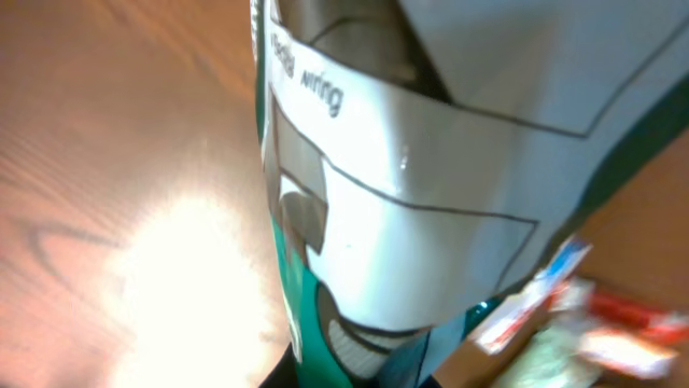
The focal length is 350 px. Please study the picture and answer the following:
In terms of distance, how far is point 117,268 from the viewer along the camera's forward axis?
1.124 ft

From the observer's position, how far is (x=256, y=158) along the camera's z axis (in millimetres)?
332

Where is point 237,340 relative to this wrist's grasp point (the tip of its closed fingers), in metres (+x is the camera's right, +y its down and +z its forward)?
(-0.106, 0.115, 0.259)

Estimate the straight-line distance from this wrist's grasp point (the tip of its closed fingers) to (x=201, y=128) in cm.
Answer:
28.4

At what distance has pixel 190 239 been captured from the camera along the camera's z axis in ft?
1.117

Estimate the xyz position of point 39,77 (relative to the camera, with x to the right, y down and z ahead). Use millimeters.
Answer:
(-278, -106, 319)

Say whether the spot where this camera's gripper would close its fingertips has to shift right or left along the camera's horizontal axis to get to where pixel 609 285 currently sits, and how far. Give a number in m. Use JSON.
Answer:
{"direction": "right", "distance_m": 0.277}

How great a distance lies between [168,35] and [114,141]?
0.367 ft

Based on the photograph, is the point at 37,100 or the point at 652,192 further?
the point at 652,192

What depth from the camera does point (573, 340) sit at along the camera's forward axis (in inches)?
13.21

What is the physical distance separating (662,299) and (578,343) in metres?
0.114

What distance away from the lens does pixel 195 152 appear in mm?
330

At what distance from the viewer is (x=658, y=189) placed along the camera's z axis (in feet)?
1.134

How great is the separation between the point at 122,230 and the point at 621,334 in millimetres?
478

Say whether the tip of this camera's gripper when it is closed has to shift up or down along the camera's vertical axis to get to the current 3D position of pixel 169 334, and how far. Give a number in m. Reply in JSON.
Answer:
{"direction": "down", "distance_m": 0.109}

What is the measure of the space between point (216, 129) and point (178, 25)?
3.92 inches

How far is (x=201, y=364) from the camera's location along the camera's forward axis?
0.356 meters

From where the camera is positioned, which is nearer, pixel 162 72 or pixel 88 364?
pixel 162 72

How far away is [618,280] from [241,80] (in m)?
0.427

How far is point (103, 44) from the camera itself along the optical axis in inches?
12.47

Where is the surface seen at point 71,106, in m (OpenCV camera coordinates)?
(-0.252, -0.081, 0.323)

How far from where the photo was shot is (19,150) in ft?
1.071

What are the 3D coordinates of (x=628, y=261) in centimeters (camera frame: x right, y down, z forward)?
(29.4, 7.0, 35.4)

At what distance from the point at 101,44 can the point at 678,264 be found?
605mm

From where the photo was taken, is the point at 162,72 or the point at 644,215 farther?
the point at 644,215
